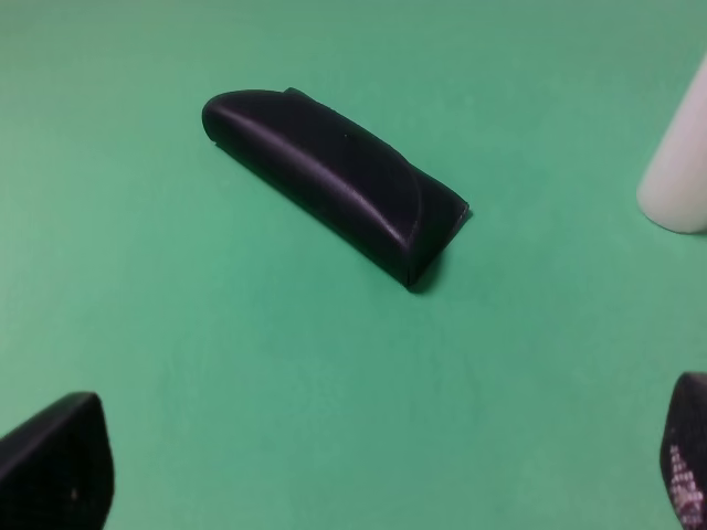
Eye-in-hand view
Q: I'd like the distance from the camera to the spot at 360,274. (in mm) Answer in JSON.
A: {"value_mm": 389}
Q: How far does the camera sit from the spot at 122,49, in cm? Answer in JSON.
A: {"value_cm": 50.5}
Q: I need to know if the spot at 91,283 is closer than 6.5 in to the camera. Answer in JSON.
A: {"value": false}
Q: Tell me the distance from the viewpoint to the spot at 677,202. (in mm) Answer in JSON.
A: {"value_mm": 378}
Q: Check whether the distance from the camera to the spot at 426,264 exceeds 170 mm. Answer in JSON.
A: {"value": true}
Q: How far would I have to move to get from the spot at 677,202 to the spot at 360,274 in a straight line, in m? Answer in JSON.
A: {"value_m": 0.181}
